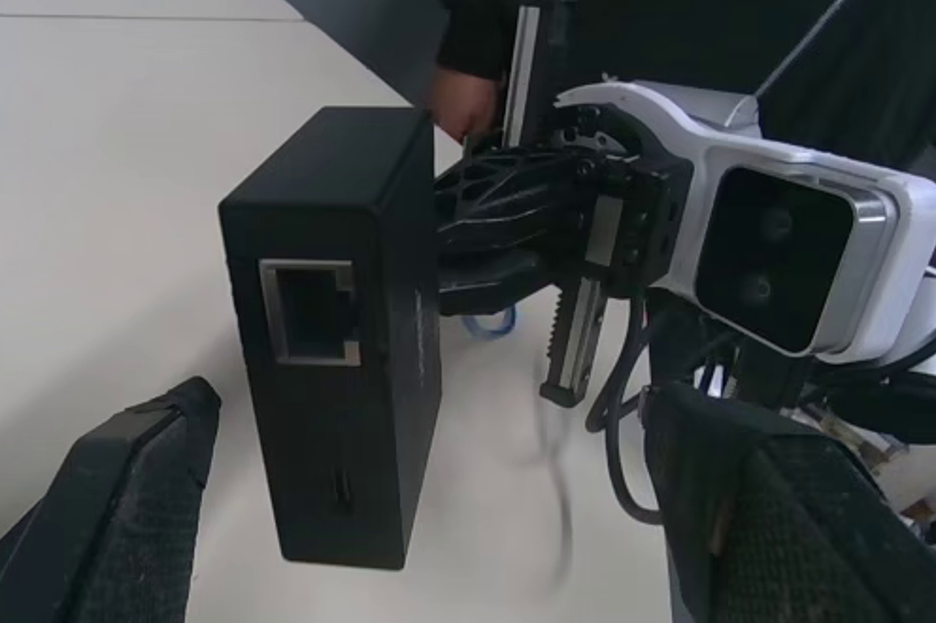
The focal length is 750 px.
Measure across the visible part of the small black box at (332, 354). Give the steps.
True size ≈ 7.8 cm
Endpoints: (324, 110), (340, 563)
Size in the image = √((340 − 324)² + (563 − 110)²) = 453 px
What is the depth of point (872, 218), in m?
0.15
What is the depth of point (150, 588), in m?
0.07
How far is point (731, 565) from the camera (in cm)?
7.7
